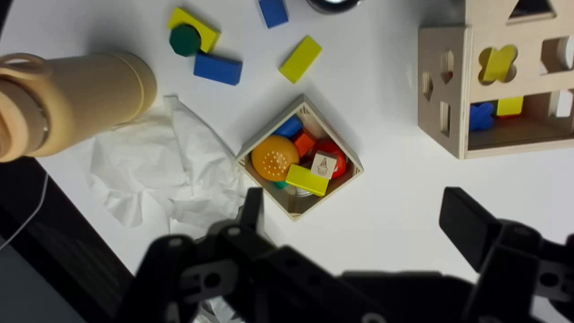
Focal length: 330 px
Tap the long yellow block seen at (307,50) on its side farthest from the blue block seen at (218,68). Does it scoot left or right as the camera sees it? Left.
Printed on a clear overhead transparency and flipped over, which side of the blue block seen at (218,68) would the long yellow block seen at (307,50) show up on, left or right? Left.
